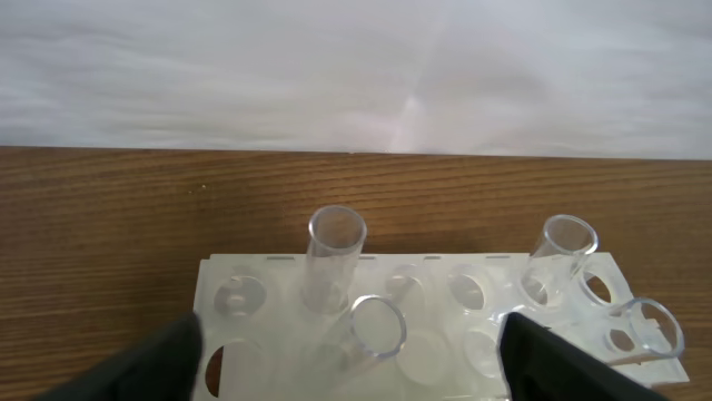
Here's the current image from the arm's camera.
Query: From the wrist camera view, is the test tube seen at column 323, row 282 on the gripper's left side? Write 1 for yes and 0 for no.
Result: 1
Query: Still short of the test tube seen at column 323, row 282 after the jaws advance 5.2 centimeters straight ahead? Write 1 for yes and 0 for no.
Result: 0
